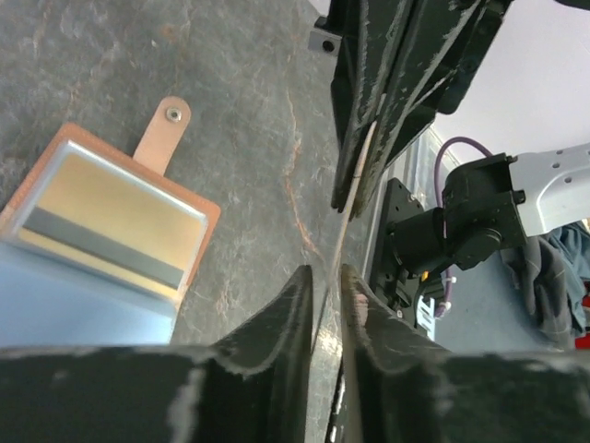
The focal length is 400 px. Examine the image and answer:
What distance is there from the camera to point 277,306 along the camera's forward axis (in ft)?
0.332

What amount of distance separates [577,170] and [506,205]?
6.3 cm

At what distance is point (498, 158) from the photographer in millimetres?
361

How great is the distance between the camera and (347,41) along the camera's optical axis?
0.171 meters

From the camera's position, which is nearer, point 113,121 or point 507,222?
point 113,121

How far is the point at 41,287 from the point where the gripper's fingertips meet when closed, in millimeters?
143

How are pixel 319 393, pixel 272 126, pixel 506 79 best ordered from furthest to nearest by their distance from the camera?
pixel 506 79 > pixel 272 126 > pixel 319 393

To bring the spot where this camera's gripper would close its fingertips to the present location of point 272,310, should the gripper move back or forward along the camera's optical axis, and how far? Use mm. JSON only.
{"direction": "back", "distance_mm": 50}

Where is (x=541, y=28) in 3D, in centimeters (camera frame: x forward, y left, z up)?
(50.4, -33.1, 26.0)

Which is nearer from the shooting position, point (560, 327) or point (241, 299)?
point (241, 299)

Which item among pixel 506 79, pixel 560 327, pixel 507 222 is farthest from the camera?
pixel 560 327

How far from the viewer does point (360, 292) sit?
0.358 feet

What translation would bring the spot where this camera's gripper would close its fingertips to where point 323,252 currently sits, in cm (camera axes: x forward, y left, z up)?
(22.1, -1.5, -1.0)

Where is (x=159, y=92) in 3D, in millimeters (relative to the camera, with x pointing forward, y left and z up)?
(309, 101, 97)

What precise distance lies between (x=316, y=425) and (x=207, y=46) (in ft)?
1.080

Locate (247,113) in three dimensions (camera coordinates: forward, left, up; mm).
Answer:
(367, 42, 97)

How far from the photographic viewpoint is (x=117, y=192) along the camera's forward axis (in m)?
0.241

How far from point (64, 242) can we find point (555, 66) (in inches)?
24.74

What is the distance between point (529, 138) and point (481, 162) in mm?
349

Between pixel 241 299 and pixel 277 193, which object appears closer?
pixel 241 299

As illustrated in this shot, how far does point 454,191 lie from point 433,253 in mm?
68

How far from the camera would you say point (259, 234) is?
0.326 m

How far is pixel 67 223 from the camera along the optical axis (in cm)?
22.0

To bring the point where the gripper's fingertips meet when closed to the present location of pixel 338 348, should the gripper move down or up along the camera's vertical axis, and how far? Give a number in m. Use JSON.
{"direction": "down", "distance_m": 0.090}

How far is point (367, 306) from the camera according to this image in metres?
0.098

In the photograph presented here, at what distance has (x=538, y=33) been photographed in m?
0.510

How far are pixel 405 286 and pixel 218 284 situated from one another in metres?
0.224
